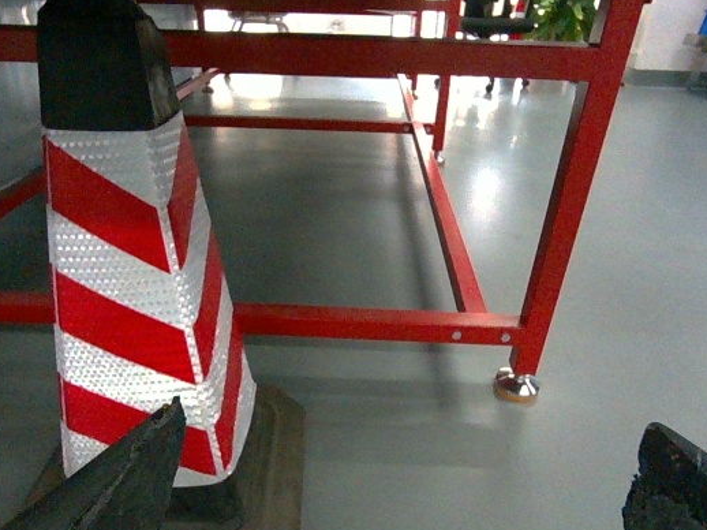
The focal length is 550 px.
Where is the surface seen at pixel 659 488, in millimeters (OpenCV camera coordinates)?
(50, 37, 89)

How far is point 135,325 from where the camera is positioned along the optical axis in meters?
0.564

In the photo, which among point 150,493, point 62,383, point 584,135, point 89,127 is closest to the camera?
point 150,493

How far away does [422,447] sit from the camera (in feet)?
2.824

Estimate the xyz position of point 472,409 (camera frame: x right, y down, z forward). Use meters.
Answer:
(0.207, 0.251, 0.942)

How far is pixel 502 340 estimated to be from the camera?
0.919 metres

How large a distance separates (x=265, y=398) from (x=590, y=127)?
623 mm

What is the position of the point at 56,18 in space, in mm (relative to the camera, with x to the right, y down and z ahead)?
(-250, -208, 469)

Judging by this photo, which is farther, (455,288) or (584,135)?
(455,288)

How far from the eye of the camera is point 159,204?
0.524 meters

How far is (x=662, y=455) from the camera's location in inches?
3.53

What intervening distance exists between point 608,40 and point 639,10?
0.042m

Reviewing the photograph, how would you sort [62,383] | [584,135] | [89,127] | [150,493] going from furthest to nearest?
[584,135] > [62,383] > [89,127] > [150,493]

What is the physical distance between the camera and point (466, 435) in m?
0.889

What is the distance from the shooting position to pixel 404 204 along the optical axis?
5.815ft

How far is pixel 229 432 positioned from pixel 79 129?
1.258 feet

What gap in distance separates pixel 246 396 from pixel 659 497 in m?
0.702

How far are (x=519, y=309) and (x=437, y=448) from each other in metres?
0.475

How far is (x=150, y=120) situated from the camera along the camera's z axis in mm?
501

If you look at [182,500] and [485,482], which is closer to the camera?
[182,500]

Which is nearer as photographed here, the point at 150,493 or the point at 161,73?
the point at 150,493

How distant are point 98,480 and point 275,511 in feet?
2.291

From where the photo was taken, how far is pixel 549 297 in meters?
0.877
